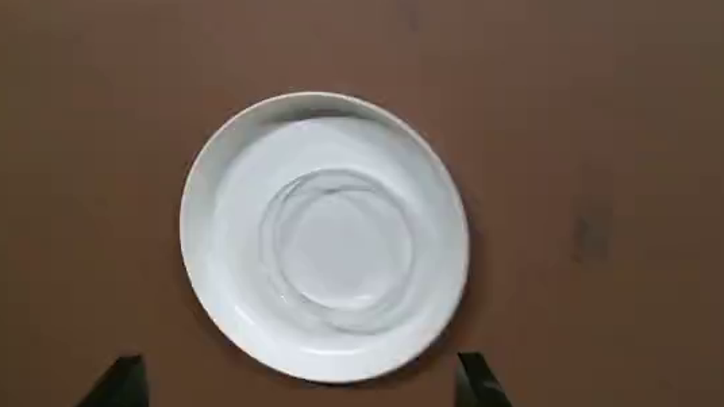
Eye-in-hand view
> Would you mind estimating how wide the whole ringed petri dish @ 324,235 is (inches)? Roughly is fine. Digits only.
4
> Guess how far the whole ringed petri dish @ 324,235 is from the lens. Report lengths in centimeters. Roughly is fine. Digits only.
34
